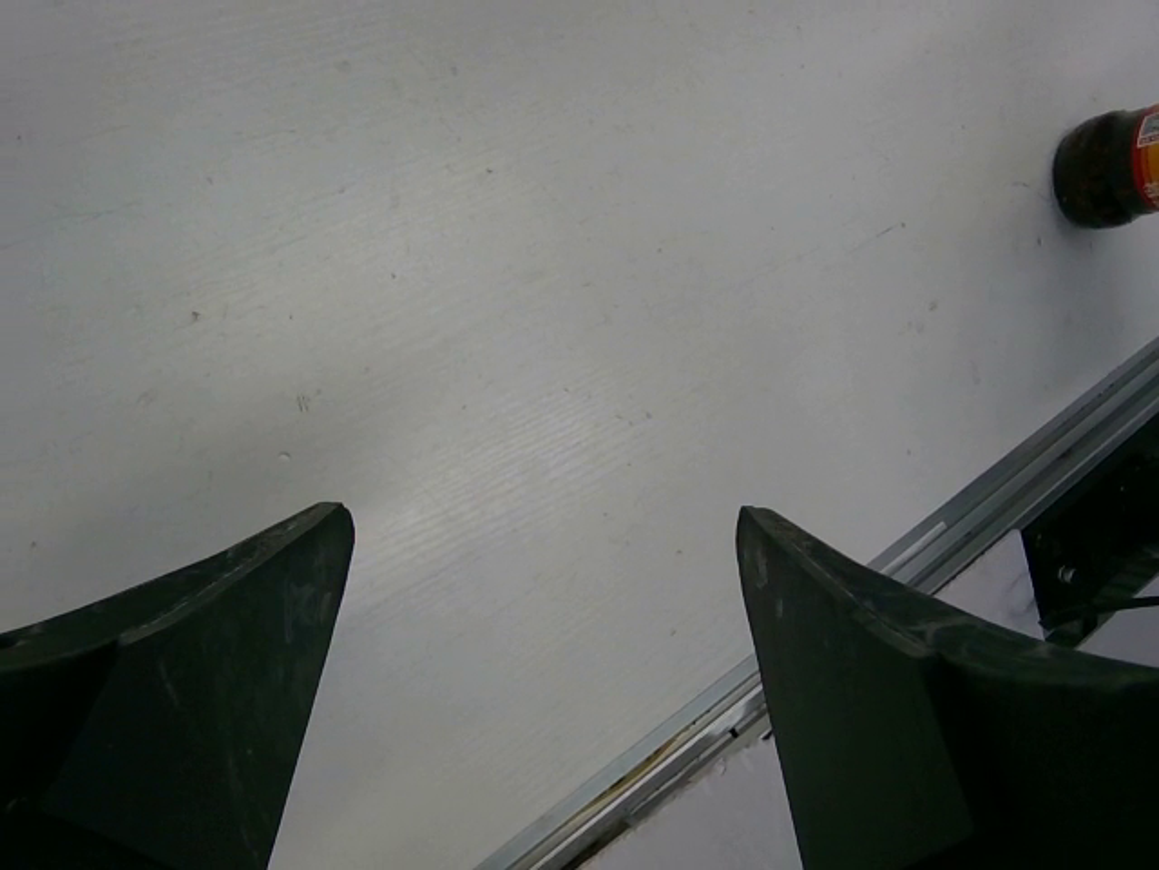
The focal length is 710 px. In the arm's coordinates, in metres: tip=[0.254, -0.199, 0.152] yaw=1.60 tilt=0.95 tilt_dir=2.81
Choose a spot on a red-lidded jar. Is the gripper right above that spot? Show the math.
Red-lidded jar: at (1109, 158)
Where the gripper would land: (396, 480)
Offset right in the image ≈ 0.387 m
Offset up in the image ≈ 0.173 m
Image right, in the arm's axes = (cos(yaw), sin(yaw)) = (cos(1.60), sin(1.60)) = (-0.029, 1.000)
Image up, in the arm's axes = (-sin(yaw), cos(yaw)) = (-1.000, -0.029)
Move = offset right × image right + offset up × image up = 0.387 × (-0.029, 1.000) + 0.173 × (-1.000, -0.029) = (-0.184, 0.382) m
Target = tip + move = (0.254, -0.199) + (-0.184, 0.382) = (0.070, 0.183) m
Distance to move = √((-0.184)² + 0.382²) = 0.424 m
Lined up (within 0.02 m)? 0.424 ≥ 0.02, so no
